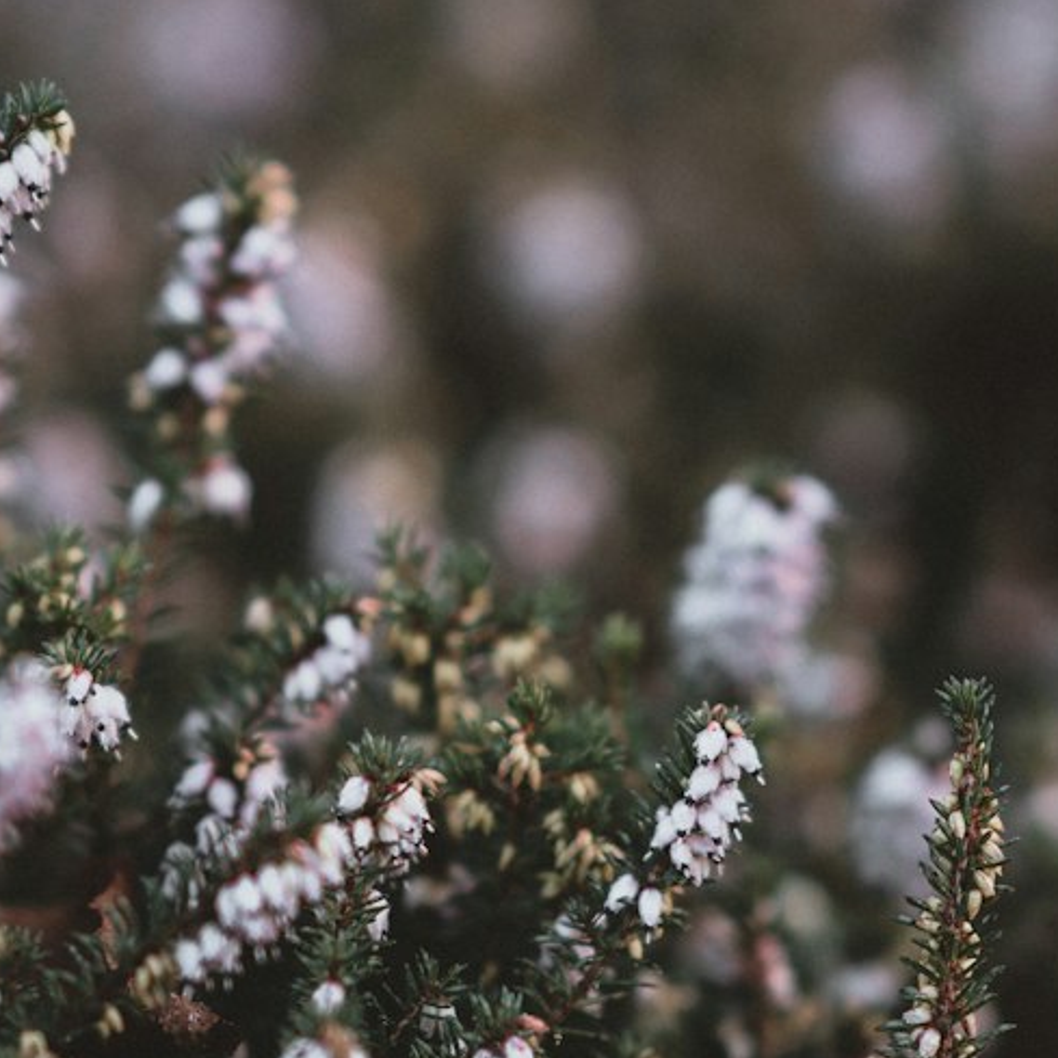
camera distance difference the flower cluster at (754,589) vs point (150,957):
45 mm
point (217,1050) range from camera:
263 mm
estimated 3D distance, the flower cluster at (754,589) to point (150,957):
84 mm
